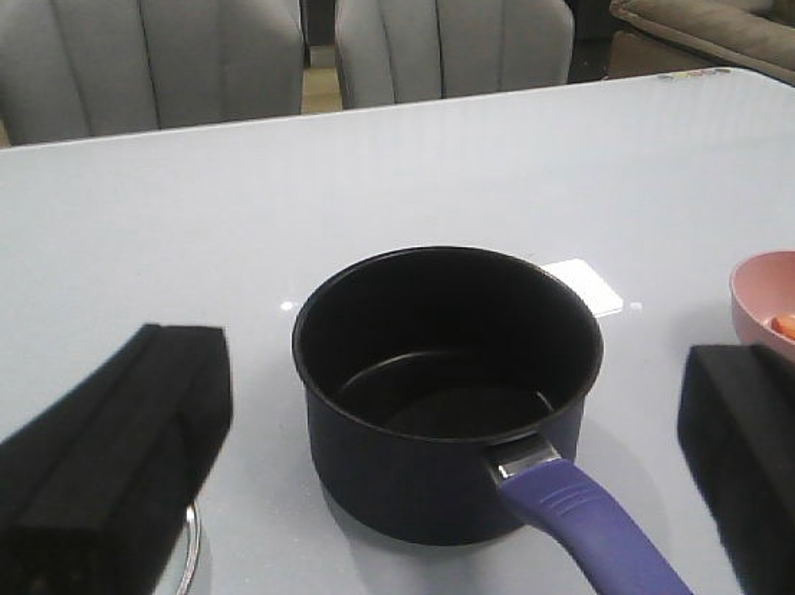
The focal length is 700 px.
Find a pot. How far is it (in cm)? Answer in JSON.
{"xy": [449, 361], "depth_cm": 47.9}
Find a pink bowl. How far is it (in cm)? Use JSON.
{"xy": [787, 282], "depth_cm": 52.9}
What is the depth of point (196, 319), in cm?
51.2
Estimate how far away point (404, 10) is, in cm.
127.0
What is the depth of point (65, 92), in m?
1.067
